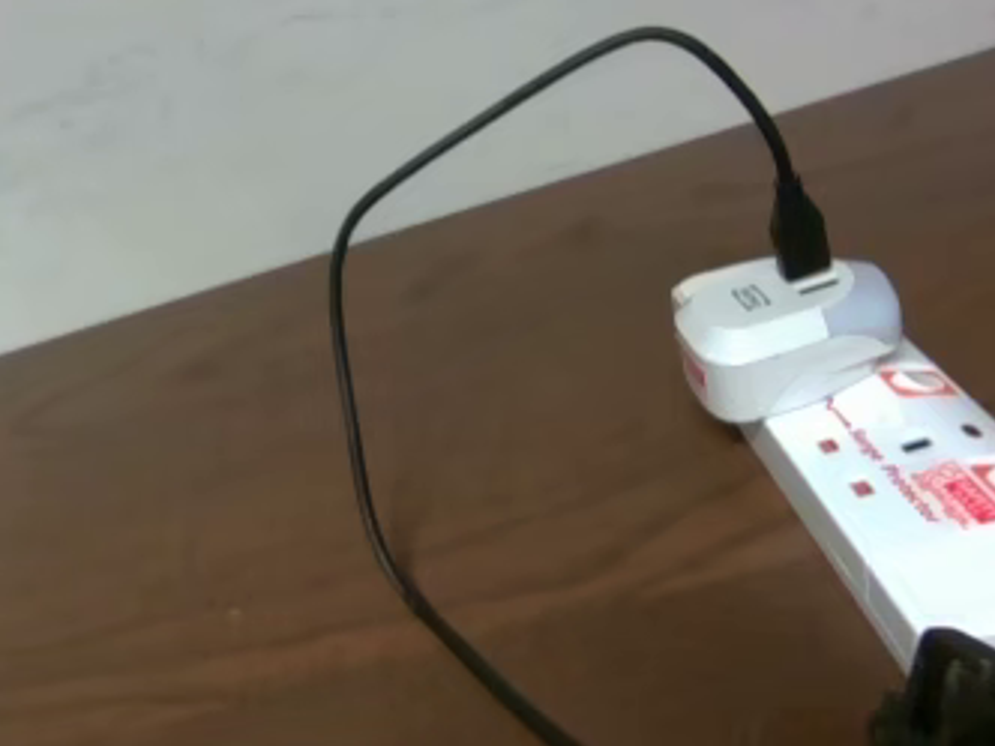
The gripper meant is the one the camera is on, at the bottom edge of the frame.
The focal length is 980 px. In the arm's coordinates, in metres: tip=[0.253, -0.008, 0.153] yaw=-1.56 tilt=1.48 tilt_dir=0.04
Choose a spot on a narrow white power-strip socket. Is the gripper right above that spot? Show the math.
Narrow white power-strip socket: pixel (966, 540)
Spot straight below the gripper: below the picture
Error right in the picture ≈ 0.121 m
Error up in the picture ≈ 0.141 m
Picture right, in the arm's axes = (cos(yaw), sin(yaw)) = (cos(-1.56), sin(-1.56)) = (0.011, -1.000)
Picture up, in the arm's axes = (-sin(yaw), cos(yaw)) = (1.000, 0.011)
Move = error right × picture right + error up × picture up = 0.121 × (0.011, -1.000) + 0.141 × (1.000, 0.011) = (0.142, -0.119) m
New position = tip + move = (0.253, -0.008) + (0.142, -0.119) = (0.395, -0.127) m
Length of the move = √(0.142² + (-0.119)²) = 0.185 m
Lined up (within 0.02 m)? 0.185 ≥ 0.02, so no
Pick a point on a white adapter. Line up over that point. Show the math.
White adapter: pixel (786, 340)
Spot straight below the gripper: below the picture
Error right in the picture ≈ 0.101 m
Error up in the picture ≈ 0.218 m
Picture right, in the arm's axes = (cos(yaw), sin(yaw)) = (cos(-1.56), sin(-1.56)) = (0.011, -1.000)
Picture up, in the arm's axes = (-sin(yaw), cos(yaw)) = (1.000, 0.011)
Move = error right × picture right + error up × picture up = 0.101 × (0.011, -1.000) + 0.218 × (1.000, 0.011) = (0.219, -0.099) m
New position = tip + move = (0.253, -0.008) + (0.219, -0.099) = (0.472, -0.107) m
Length of the move = √(0.219² + (-0.099)²) = 0.240 m
Lined up to begin with (within 0.02 m)? 0.240 ≥ 0.02, so no
